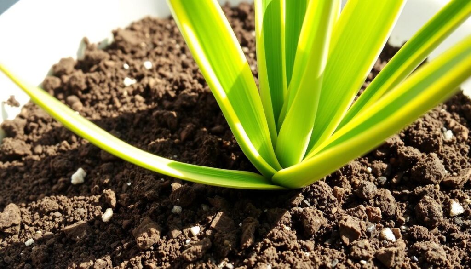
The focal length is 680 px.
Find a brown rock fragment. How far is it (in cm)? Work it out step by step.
Location: (147, 233)
Endpoints: (140, 248), (153, 220)
Size in the image = sqrt((153 - 140)^2 + (248 - 220)^2) = 31 px
Physical size ≈ 1.2 cm
Distance from the camera = focal length * physical size / size in the image = 680 * 1.2 / 31 = 26.3 cm
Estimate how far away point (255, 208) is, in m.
0.27
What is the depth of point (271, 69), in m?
0.27
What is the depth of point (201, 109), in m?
0.31
